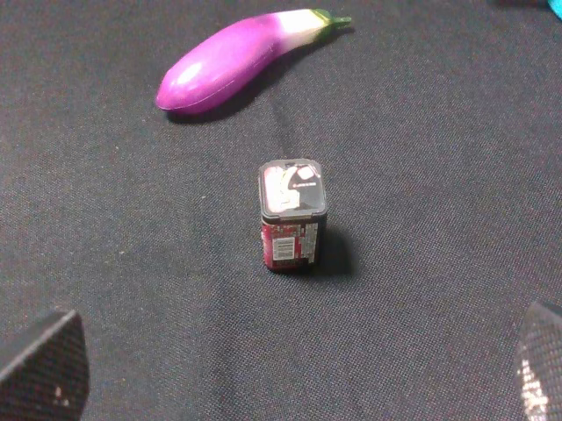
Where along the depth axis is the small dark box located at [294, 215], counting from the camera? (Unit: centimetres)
Roughly 33.3 centimetres from the viewpoint.

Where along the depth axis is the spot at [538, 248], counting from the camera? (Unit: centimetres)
Roughly 40.9 centimetres from the viewpoint.

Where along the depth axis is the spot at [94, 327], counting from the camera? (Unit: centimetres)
Roughly 37.3 centimetres from the viewpoint.

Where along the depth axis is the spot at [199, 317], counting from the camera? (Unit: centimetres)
Roughly 37.8 centimetres from the viewpoint.

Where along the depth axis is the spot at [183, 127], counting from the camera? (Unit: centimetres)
Roughly 47.1 centimetres from the viewpoint.

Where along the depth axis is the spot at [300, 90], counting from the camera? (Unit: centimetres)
Roughly 49.5 centimetres from the viewpoint.

